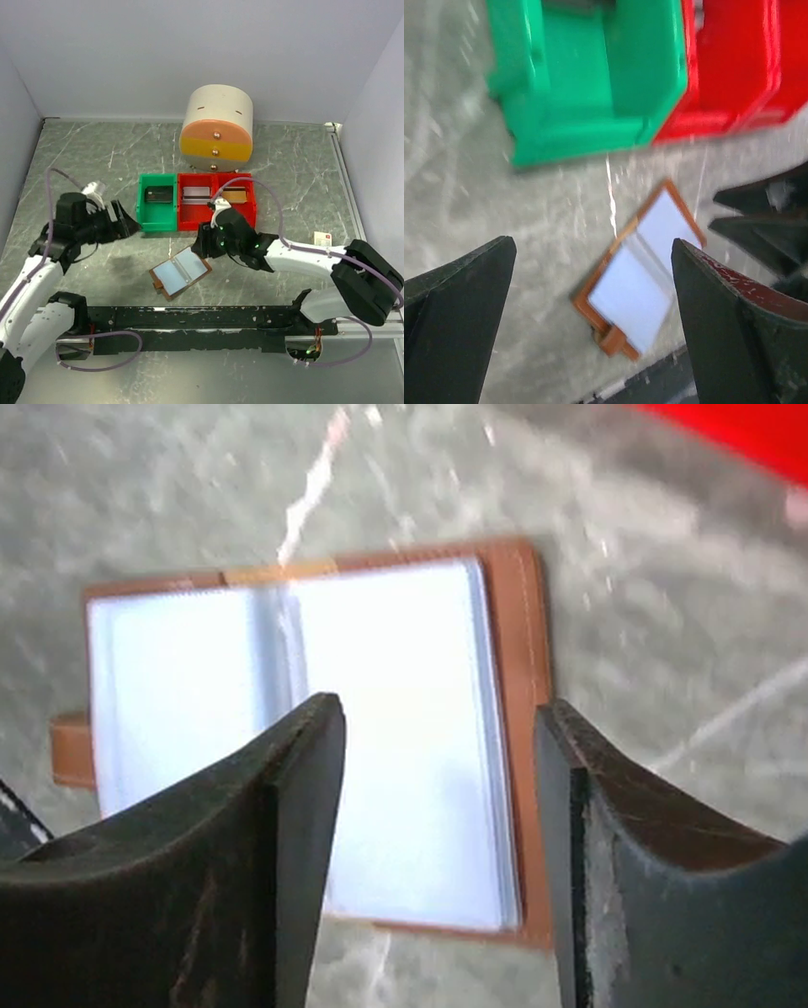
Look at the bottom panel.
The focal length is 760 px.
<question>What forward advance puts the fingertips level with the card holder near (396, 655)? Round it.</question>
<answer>4 centimetres</answer>
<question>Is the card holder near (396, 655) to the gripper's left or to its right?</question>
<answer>Left</answer>
